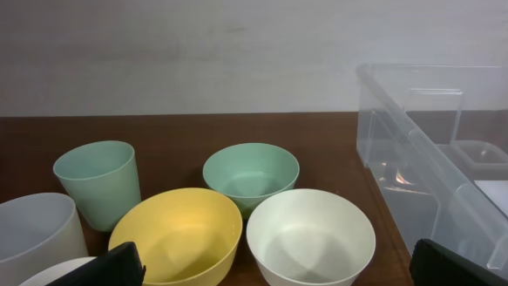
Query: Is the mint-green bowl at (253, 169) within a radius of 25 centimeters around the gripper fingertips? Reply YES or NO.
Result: NO
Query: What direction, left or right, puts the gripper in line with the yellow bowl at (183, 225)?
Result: left
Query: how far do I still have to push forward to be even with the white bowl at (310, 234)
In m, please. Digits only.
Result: 0.176
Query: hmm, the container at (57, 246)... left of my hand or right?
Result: left
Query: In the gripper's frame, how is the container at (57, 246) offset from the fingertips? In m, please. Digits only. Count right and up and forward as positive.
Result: [-0.181, -0.095, 0.101]
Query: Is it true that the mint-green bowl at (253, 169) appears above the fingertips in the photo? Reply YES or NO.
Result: YES
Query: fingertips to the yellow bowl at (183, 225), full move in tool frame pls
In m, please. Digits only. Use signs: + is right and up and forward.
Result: [-0.109, -0.141, 0.183]
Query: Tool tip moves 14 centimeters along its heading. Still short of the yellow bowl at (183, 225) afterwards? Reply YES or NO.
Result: YES
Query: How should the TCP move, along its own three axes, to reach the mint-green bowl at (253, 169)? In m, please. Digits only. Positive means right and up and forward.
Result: [-0.039, -0.129, 0.294]
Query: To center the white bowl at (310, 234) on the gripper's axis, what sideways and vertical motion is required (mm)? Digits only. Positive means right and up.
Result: [35, -148]
